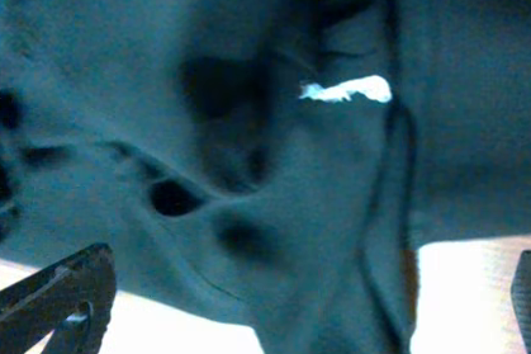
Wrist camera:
Operator: Tapping the cloth seen at [131, 31] on its left edge sends it which way, away from the centre or toward the centre of the image?
Robot: toward the centre
Operator: Which image half, left or right, should the arm drop a lid in so it shares a side with the part of the cloth seen at [131, 31]?
Robot: left
Operator: If this photo were printed on thin paper and viewed from the printed side, on which side would the small white label seen at [370, 86] be: right or left?
Robot: right
